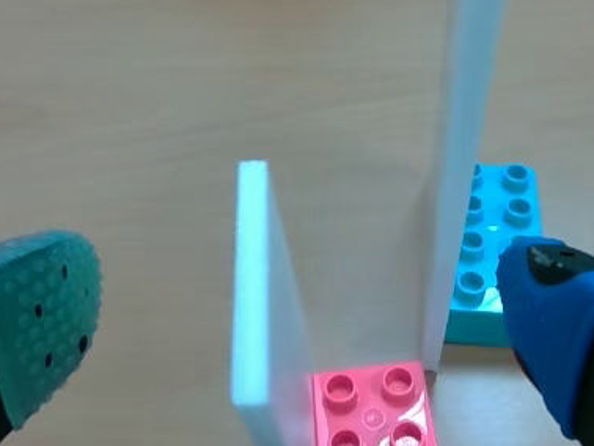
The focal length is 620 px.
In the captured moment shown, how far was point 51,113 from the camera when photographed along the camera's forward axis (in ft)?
1.007

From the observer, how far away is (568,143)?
0.249m

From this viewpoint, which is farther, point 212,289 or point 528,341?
point 212,289

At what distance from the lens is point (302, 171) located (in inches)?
10.23

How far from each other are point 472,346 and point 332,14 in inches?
8.23

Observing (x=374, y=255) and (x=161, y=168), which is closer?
(x=374, y=255)

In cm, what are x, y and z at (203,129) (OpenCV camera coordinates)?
(-4.2, -4.2, 28.5)

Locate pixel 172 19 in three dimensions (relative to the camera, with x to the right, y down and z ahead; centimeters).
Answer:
(-6.8, -11.2, 34.9)

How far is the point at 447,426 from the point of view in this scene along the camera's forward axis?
0.592 ft

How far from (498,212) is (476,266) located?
0.080ft

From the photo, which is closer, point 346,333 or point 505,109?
point 346,333

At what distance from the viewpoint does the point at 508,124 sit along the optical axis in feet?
0.858

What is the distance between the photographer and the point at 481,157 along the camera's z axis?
0.822 feet

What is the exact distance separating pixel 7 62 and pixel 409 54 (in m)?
0.212

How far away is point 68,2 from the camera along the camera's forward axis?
37.5 centimetres

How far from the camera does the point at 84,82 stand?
1.051 feet

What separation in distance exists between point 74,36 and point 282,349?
29.0 centimetres
